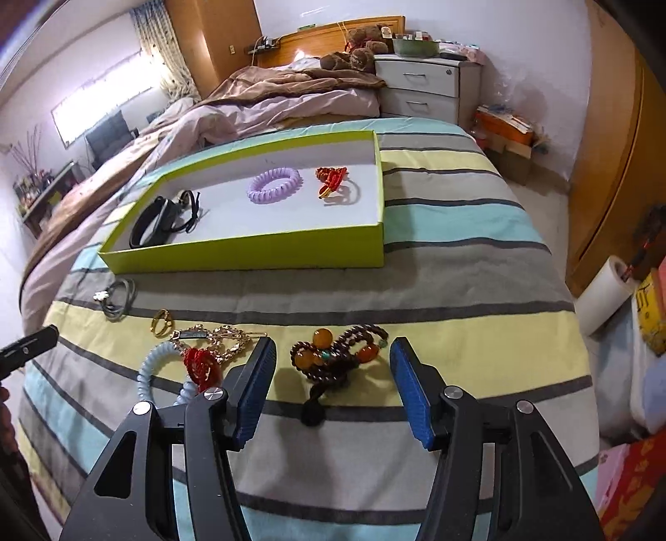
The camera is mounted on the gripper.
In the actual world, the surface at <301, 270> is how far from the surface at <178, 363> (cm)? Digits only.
10.2
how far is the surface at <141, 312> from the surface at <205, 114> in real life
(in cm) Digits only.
72.3
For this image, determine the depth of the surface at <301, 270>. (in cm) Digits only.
16.4
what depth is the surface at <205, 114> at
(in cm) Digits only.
59.8
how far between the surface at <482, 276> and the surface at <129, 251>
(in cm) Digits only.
26.5
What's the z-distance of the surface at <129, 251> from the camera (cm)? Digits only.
16.7
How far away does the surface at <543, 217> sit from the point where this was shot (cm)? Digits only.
84.5
